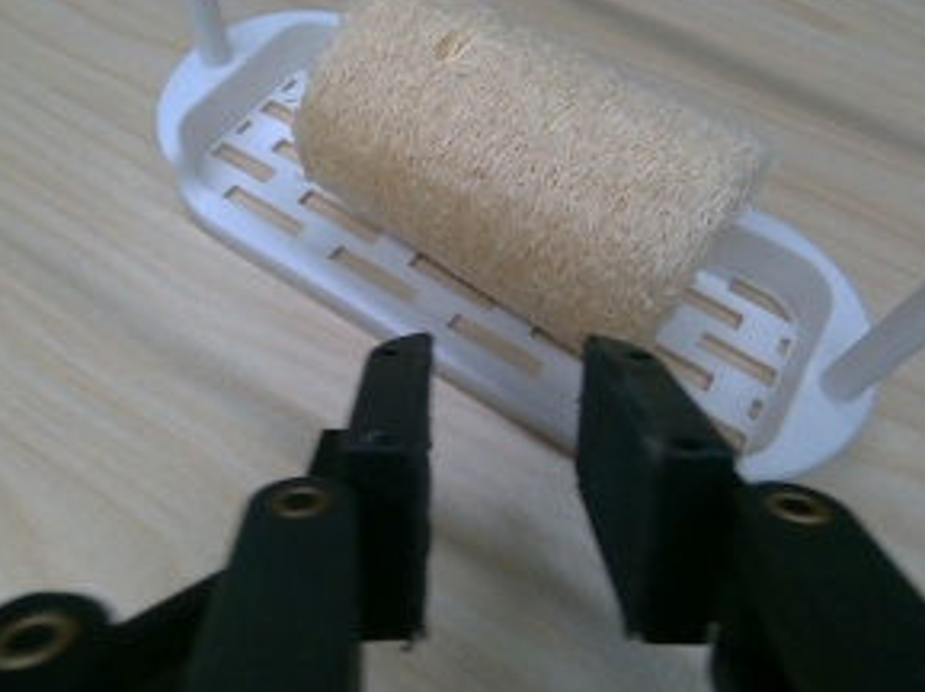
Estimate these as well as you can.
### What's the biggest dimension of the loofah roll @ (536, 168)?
77 millimetres

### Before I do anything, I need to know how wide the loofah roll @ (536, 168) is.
43 millimetres

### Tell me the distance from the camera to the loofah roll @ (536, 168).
116 millimetres

